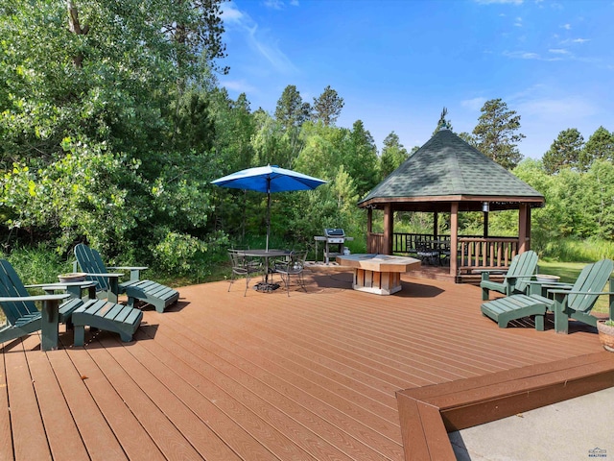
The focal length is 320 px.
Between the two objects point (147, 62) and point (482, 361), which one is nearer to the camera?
point (482, 361)

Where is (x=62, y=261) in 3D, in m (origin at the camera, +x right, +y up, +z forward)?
(-5.48, -0.70, 7.23)

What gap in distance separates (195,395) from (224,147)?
32.1ft

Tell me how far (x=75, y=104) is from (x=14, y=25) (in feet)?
5.42

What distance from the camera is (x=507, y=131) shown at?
1288 inches

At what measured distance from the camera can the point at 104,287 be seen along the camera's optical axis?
4.52 metres

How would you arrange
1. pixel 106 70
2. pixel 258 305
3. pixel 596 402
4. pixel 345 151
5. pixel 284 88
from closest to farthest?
pixel 596 402 < pixel 258 305 < pixel 106 70 < pixel 345 151 < pixel 284 88

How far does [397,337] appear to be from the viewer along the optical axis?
3.68 metres

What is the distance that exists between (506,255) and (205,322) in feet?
21.2

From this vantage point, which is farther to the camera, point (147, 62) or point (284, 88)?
point (284, 88)

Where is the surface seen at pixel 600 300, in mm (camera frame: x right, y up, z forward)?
(6244, -1482, 6855)

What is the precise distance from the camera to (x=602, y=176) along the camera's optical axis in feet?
56.8

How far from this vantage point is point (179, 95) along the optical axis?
37.8ft

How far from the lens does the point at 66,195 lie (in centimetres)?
604

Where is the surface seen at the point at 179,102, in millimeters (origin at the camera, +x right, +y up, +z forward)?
(-4386, 4419, 11102)

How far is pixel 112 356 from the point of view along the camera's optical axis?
3.04m

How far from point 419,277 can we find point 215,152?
6331 millimetres

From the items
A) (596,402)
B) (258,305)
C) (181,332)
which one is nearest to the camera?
(596,402)

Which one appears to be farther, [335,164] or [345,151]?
[345,151]

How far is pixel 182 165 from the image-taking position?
8047 millimetres

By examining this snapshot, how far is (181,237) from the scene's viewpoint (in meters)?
7.11

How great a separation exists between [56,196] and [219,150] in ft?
17.3

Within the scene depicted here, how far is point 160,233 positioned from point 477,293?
6729 mm
